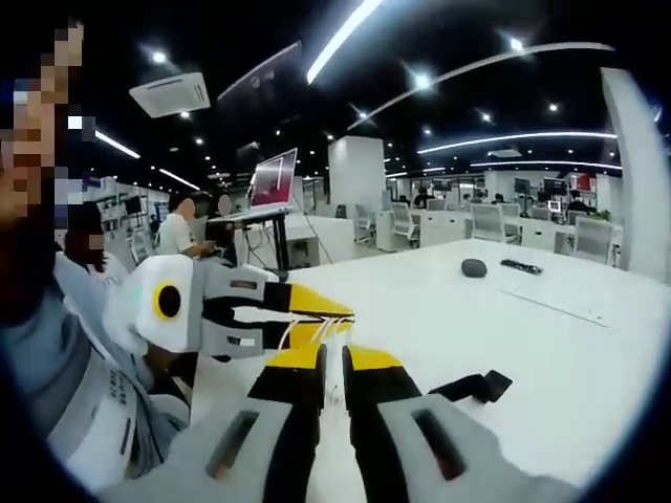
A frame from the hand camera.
Of the two, the surface at [240, 282] and the surface at [331, 259], the farther is the surface at [331, 259].
By my estimate, the surface at [515, 308] is 310 mm from the camera.
Of the surface at [435, 364] and the surface at [375, 137], the camera is closer to the surface at [435, 364].
The scene depth at the surface at [518, 324] is 261 mm.
The scene depth at the surface at [469, 135] is 3761 mm.
